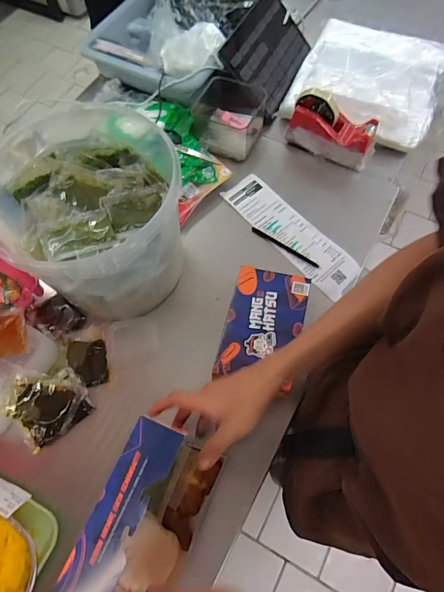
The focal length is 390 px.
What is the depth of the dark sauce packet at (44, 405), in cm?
55.9
